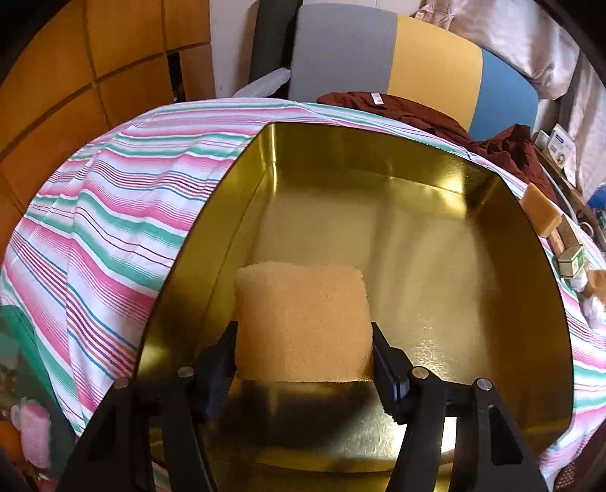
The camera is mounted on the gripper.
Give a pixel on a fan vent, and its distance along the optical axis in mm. I can't answer that: there isn't a fan vent in the photo.
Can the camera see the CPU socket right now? no
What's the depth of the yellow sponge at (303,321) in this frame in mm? 96 millimetres
